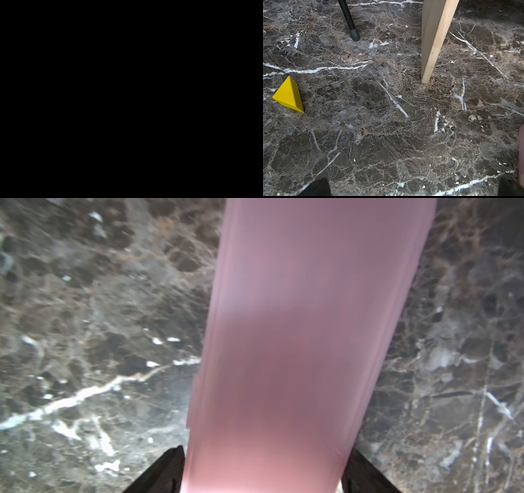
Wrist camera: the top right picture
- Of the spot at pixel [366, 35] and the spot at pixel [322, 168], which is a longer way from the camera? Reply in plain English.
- The spot at pixel [366, 35].
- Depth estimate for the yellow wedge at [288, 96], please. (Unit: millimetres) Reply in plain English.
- Around 291 mm.
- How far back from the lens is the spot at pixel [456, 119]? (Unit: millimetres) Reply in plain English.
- Depth: 305 mm.
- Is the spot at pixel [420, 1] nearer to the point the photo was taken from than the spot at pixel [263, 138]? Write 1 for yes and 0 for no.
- 0
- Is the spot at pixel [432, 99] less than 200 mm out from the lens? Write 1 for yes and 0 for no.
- 0
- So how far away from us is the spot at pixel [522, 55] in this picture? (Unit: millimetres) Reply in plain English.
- The depth is 367 mm.
